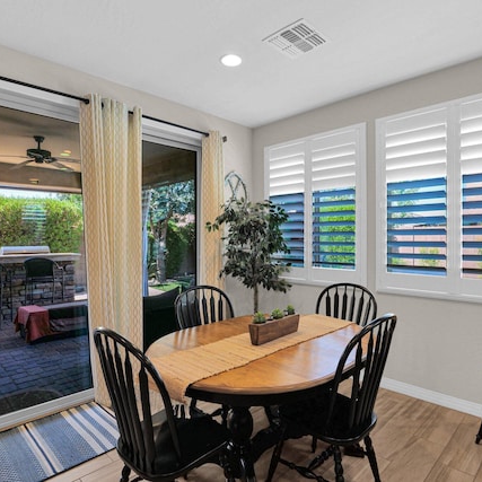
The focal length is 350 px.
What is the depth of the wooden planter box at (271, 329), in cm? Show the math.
Edge pixels: (249, 335), (298, 324)
Real size ≈ 30.2 cm
Size in pixels = √((298 - 249)² + (335 - 324)²) = 50 px
Distance = focal length × real size / size in pixels = 350 × 30.2 / 50 = 211.4 cm
